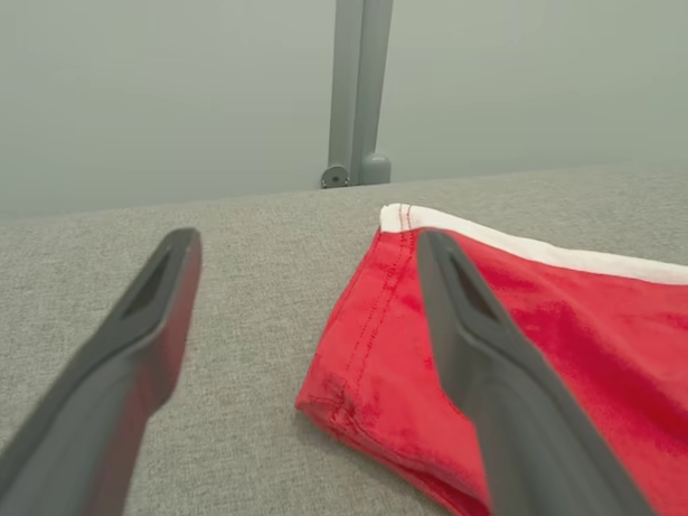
Prompt: Which is the more distant of the spot at <526, 312> and the spot at <454, 1>?
Response: the spot at <454, 1>

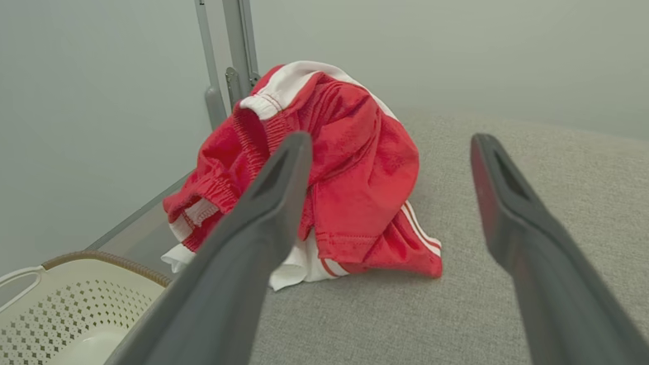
Prompt: Which is the more distant of the spot at <257, 234> and the spot at <412, 29>?
Response: the spot at <412, 29>

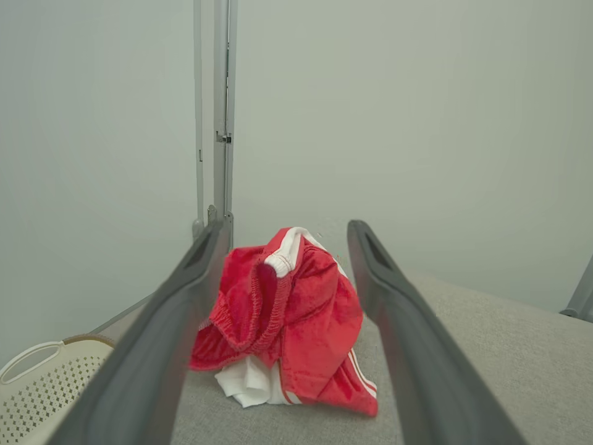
Prompt: Which is the more distant of the spot at <165, 51> and the spot at <317, 212>?
Response: the spot at <317, 212>

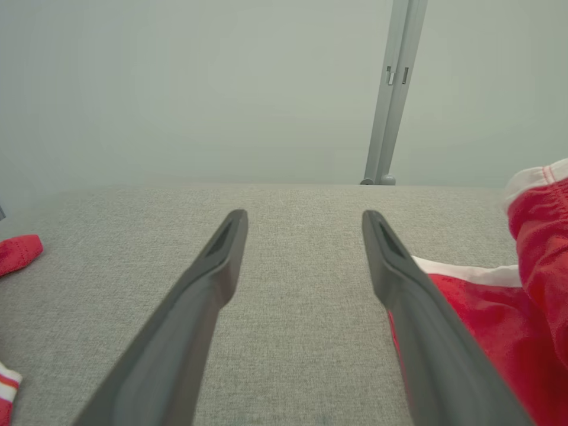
Prompt: Which is the more distant of the spot at <486, 264> and the spot at <565, 38>?
Response: the spot at <565, 38>

